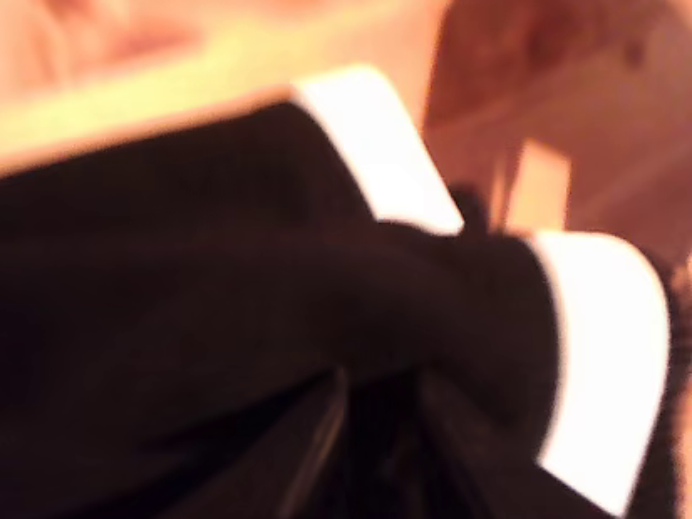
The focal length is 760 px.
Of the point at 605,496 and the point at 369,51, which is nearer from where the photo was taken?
the point at 605,496

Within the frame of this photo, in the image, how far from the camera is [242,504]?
0.088 m

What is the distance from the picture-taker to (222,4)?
0.707ft

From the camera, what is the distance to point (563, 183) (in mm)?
269

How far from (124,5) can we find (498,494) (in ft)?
0.547

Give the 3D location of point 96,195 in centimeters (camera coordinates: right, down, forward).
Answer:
(-6.0, -1.6, 18.4)

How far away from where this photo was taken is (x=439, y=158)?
9.59 inches

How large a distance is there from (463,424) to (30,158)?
0.131m

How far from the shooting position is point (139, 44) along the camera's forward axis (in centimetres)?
20.2

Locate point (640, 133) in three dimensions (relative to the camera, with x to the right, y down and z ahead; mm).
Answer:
(115, -49, 292)

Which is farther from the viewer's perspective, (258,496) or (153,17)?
(153,17)

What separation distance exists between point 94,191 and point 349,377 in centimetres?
8.3

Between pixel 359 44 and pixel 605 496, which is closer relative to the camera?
pixel 605 496

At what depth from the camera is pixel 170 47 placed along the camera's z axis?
206mm

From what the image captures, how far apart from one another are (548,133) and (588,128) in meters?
0.021

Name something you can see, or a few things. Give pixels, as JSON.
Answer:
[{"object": "shorts", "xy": [143, 317]}]

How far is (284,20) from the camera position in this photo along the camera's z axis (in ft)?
0.735

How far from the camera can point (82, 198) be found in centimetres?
18.2
